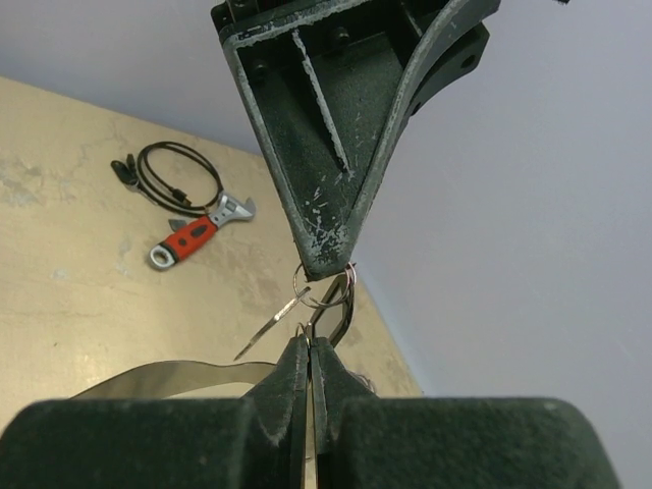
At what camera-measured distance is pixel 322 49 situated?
0.154 metres

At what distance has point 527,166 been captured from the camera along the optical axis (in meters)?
0.698

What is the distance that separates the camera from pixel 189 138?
0.800 metres

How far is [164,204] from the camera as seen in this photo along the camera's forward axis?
63.5cm

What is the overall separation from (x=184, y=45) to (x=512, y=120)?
54.1 cm

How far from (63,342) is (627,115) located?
746 millimetres

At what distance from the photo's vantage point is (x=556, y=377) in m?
0.633

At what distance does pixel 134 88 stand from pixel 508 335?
71.8 cm

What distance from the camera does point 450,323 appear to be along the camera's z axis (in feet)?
2.468

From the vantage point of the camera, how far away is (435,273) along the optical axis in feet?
2.564

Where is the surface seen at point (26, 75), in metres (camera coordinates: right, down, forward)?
(-0.435, -0.245, 0.629)

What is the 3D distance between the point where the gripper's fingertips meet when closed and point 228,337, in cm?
43.3

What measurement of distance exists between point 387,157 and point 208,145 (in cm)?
73.8

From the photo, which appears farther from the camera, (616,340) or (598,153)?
(598,153)

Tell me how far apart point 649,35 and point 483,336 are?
482 mm

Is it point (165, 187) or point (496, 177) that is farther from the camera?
point (496, 177)

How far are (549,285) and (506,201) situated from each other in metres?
0.148

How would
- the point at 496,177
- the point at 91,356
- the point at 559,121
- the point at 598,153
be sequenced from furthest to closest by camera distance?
the point at 496,177
the point at 559,121
the point at 598,153
the point at 91,356

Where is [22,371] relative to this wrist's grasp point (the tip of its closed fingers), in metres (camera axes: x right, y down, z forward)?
(-0.263, 0.084, 0.233)

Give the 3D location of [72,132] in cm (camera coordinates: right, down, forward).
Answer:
(-36.0, -15.8, 61.7)

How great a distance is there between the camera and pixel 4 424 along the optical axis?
347 millimetres

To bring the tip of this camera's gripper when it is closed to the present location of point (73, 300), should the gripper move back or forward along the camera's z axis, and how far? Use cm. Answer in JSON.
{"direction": "forward", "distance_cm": 30.7}

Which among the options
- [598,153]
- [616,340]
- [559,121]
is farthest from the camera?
[559,121]

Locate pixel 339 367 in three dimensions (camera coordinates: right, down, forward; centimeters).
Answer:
(0.3, 3.0, 10.6)

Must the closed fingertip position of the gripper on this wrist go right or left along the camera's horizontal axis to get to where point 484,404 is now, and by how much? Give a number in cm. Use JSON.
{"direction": "right", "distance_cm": 1.8}

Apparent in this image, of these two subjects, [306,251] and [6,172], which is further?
[6,172]

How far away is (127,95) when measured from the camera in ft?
2.367
